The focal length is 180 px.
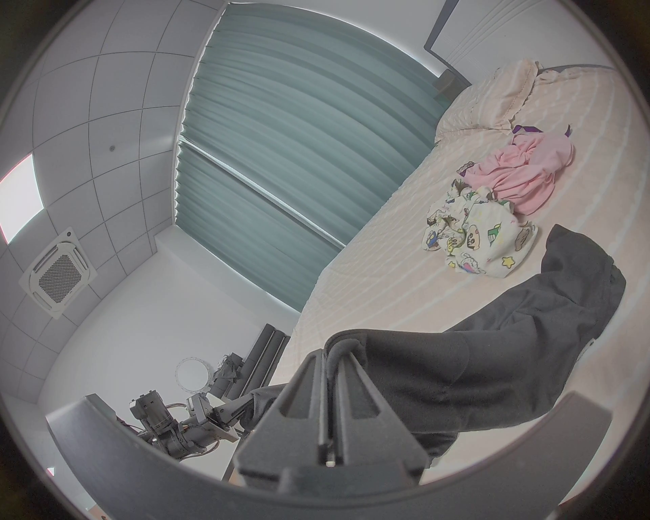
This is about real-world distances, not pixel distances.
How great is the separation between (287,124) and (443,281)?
173.0 centimetres

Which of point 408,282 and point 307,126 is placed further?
point 307,126

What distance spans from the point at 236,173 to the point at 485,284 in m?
2.210

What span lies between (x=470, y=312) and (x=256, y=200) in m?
2.098

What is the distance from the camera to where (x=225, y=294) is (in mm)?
2509

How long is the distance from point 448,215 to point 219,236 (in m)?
2.779

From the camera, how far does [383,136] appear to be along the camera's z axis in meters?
1.225

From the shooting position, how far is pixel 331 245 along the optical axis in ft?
6.466

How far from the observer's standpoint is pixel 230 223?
2.194 metres

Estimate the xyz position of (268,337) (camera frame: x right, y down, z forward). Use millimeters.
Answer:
(-832, 1142, 2434)

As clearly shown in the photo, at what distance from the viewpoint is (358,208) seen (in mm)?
1656

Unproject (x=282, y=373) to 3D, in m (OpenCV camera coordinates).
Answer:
(-0.241, 0.658, 0.901)

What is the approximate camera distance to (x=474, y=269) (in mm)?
258

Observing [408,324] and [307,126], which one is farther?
[307,126]

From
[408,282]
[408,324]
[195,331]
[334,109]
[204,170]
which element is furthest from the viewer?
[195,331]

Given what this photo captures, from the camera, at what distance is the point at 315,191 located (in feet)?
5.485

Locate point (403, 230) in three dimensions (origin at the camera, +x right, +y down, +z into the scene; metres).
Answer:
(0.340, -0.131, 0.711)

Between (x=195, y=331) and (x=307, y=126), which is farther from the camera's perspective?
(x=195, y=331)

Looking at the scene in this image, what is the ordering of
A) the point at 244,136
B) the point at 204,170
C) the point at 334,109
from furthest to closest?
the point at 204,170, the point at 244,136, the point at 334,109

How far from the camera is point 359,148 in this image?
1332mm

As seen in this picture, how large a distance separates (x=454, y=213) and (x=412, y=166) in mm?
1251

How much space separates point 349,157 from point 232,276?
96.23 inches

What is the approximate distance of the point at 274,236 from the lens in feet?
6.999
